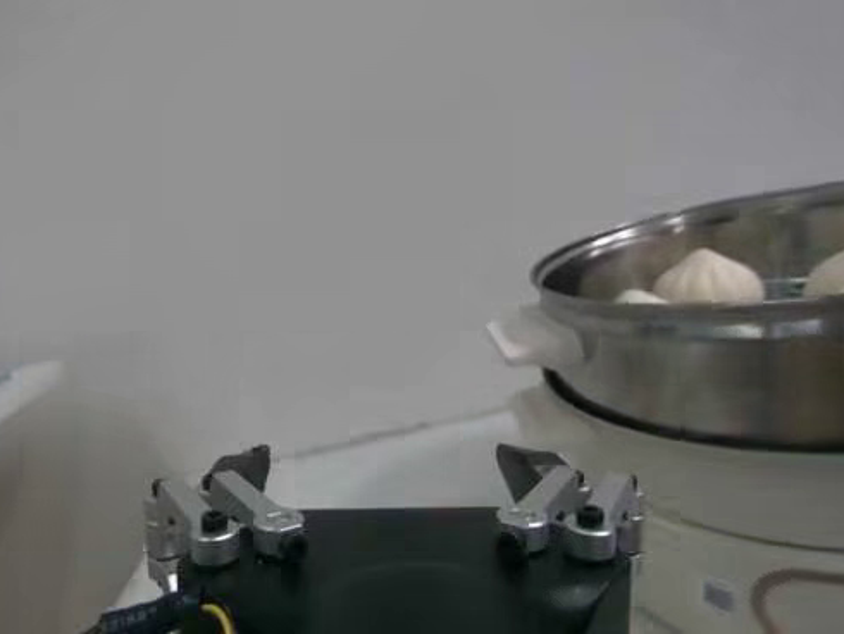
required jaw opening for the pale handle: 5.5 cm
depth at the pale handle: 34.8 cm
